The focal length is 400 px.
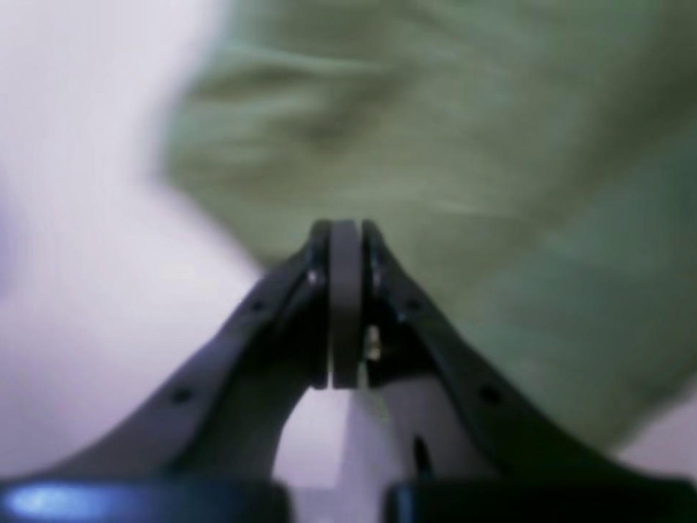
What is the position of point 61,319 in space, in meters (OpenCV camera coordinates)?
(-0.166, 0.033, 0.223)

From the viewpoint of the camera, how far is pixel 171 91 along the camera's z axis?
0.610ft

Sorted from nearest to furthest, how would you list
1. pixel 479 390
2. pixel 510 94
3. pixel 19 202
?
pixel 479 390
pixel 510 94
pixel 19 202

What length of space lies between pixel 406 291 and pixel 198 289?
0.137m

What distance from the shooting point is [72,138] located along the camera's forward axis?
206 mm

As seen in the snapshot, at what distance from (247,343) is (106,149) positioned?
0.181 metres

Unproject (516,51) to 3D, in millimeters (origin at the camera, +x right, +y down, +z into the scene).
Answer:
(65, -81, 153)

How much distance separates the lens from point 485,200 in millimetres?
165

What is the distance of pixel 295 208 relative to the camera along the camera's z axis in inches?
7.07

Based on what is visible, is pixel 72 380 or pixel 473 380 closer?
pixel 473 380

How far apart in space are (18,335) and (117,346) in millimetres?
78

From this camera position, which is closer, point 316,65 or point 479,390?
point 479,390

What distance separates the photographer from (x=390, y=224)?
6.74 inches

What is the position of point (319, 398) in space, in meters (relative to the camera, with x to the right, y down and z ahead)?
(-0.014, 0.064, 0.182)

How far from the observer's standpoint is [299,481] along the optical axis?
0.188 m

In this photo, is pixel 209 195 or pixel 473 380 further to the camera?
pixel 209 195

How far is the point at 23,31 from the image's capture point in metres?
0.205

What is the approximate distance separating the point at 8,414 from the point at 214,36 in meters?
0.261

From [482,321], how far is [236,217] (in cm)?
11.9

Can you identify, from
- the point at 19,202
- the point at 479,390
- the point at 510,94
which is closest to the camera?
the point at 479,390

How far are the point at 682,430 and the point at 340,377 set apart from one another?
0.143 metres

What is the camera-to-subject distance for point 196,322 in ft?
0.645

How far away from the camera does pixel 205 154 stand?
18.3cm
